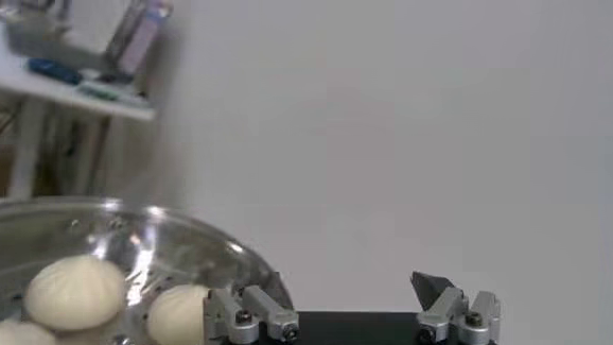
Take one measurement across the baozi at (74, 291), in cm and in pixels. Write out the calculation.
Real size ≈ 7.3 cm
Edge pixels: (68, 256), (81, 330)
Size in the image = √((81 - 68)² + (330 - 256)²) = 75 px
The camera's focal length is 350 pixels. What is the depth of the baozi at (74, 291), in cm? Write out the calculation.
Distance from the camera = focal length · real size / size in the image = 350 · 7.3 / 75 = 34.1 cm
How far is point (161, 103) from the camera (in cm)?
111.4
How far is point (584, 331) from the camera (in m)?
0.326
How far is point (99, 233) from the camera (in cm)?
38.5
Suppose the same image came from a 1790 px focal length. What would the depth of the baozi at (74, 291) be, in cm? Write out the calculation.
Distance from the camera = focal length · real size / size in the image = 1790 · 7.3 / 75 = 174.2 cm
